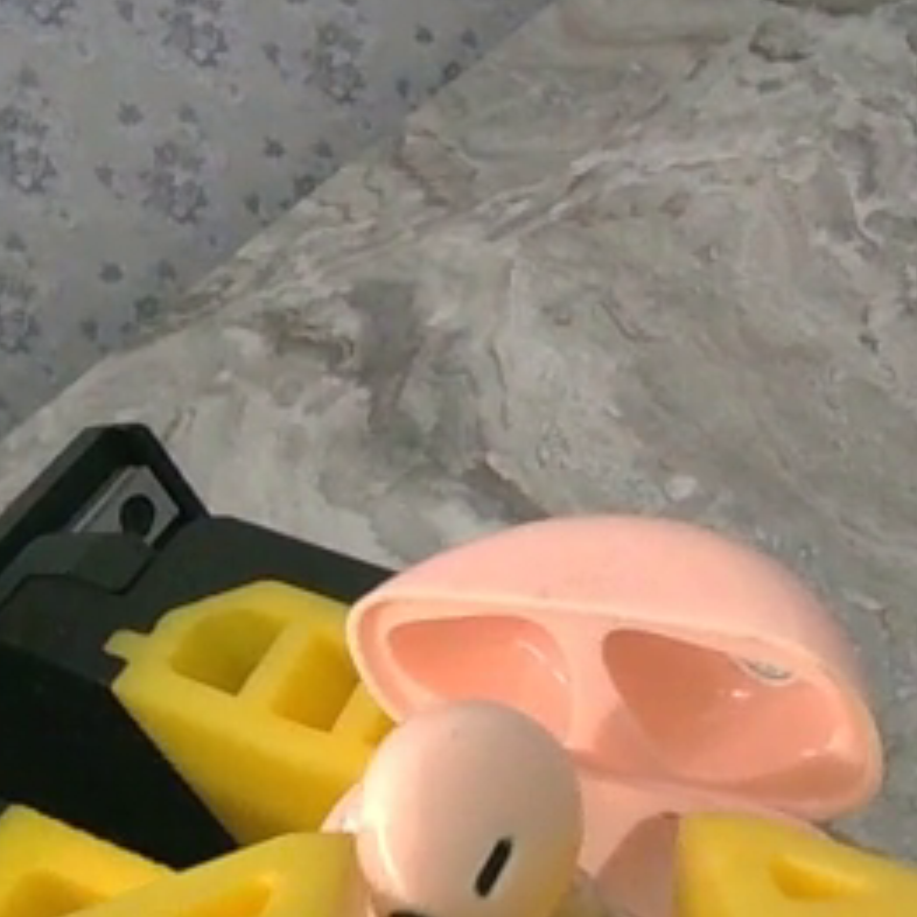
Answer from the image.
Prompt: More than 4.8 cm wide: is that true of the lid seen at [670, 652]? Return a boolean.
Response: False

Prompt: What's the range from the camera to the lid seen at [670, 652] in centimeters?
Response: 11.0 cm

